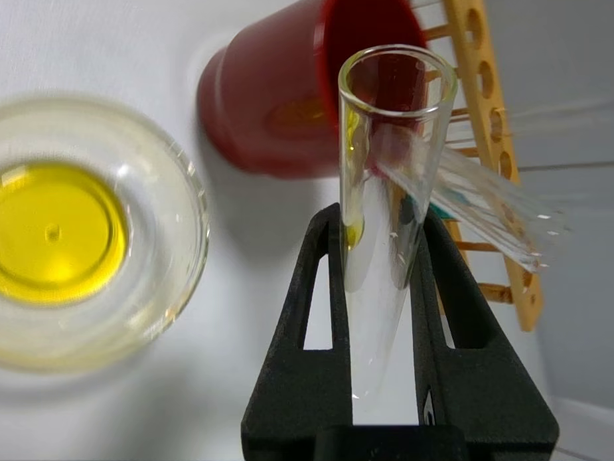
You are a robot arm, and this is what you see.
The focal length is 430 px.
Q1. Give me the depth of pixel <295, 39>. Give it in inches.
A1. around 6.2 in

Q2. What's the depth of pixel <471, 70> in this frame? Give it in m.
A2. around 0.238 m

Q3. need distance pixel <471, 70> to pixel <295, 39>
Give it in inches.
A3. around 5.0 in

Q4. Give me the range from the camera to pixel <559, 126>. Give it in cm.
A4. around 42.9 cm

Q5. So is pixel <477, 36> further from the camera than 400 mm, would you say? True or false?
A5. false

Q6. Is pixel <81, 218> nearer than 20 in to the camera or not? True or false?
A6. true

